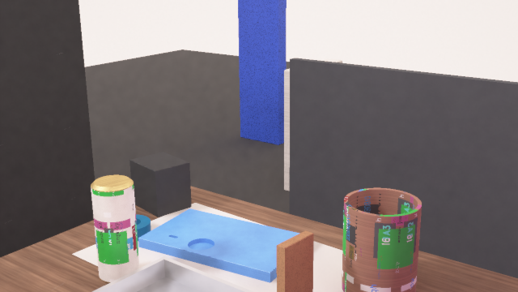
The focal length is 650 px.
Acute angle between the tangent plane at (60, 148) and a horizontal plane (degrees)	90
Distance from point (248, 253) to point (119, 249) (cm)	18
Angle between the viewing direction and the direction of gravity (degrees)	73
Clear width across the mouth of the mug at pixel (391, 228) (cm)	8
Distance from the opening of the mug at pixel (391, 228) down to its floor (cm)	12
